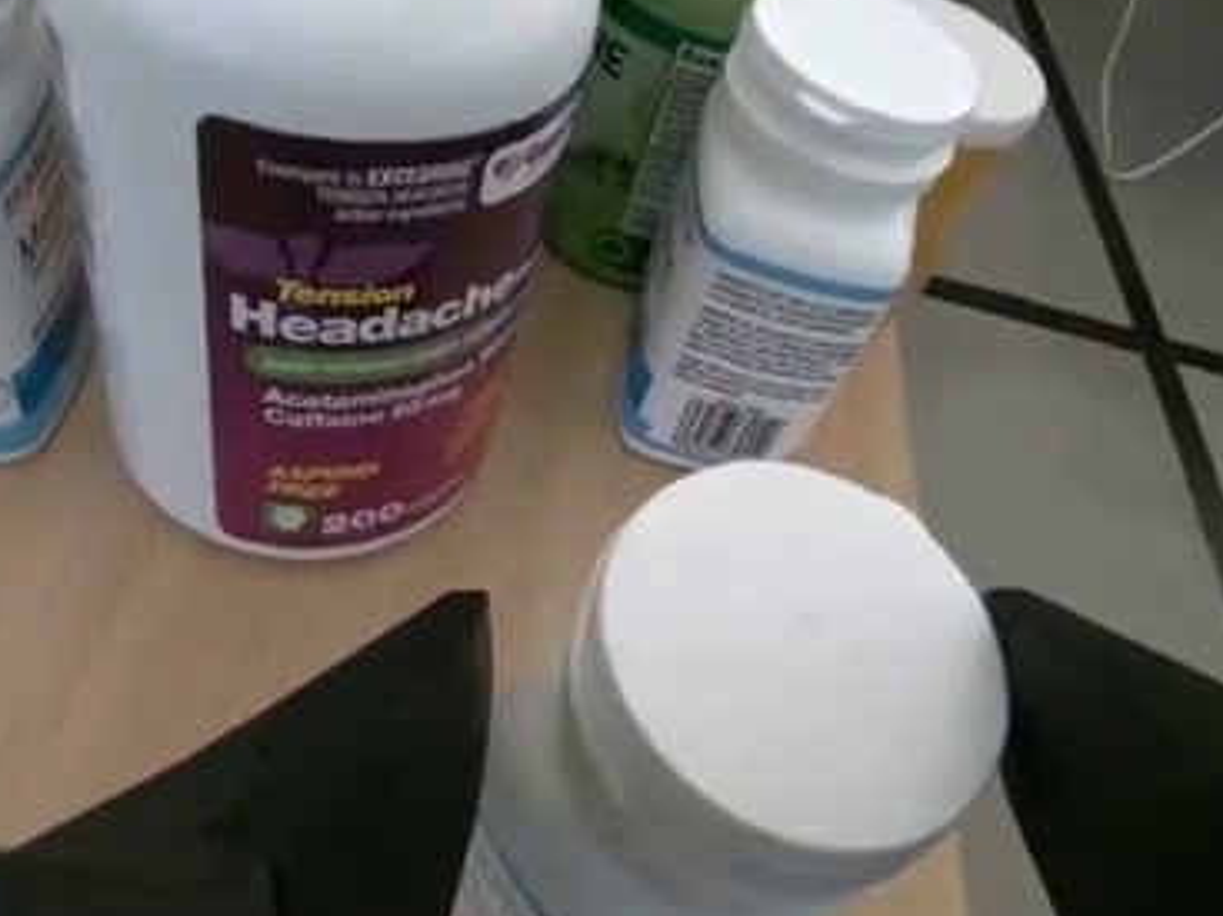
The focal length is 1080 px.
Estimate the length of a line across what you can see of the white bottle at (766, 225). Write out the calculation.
Actual span: about 3.8 cm
Edge pixels: (683, 192), (900, 279)
Apparent span = sqrt((900 - 683)^2 + (279 - 192)^2) = 234 px
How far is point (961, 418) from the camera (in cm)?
175.2
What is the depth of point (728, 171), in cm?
17.3
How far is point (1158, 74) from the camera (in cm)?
279.9
